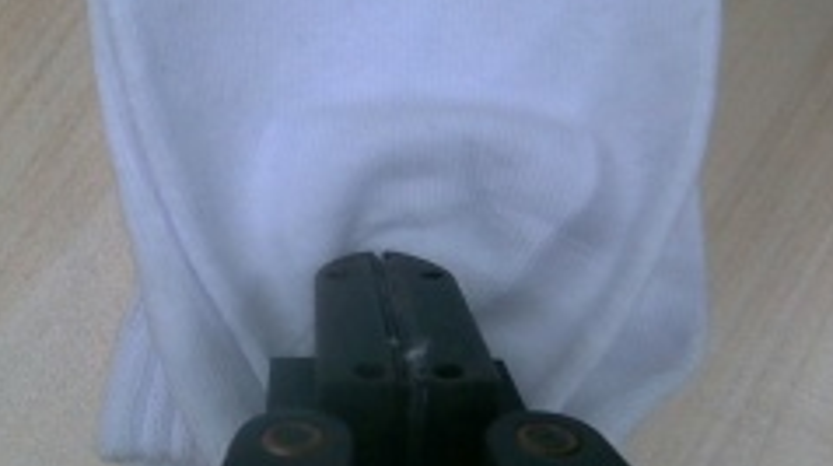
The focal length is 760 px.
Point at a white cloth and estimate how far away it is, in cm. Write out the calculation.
Location: (404, 29)
Opposite edges: (117, 164), (698, 164)
Span in the image = 698 - 117 = 581 px
Physical span ≈ 8.9 cm
Distance from the camera = focal length × physical span / span in the image = 760 × 8.9 / 581 = 11.6 cm
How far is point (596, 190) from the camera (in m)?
0.114
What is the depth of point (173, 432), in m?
0.117
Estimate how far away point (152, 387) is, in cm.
11.9
